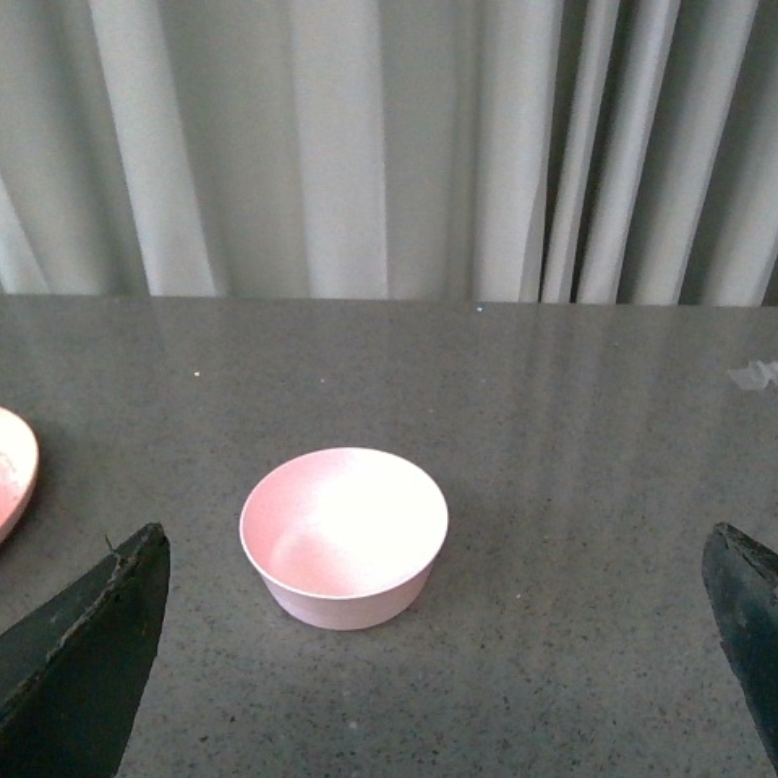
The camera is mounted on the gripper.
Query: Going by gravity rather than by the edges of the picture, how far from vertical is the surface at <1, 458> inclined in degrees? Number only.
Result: 59
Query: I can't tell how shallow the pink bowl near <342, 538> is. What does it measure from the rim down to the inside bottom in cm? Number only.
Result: 4.0
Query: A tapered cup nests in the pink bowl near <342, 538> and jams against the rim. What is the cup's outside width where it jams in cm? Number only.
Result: 11.4
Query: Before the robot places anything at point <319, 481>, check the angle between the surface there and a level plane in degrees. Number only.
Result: 67
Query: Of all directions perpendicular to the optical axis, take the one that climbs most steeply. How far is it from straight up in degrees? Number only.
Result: 33
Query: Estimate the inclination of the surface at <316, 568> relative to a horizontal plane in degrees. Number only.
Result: 3
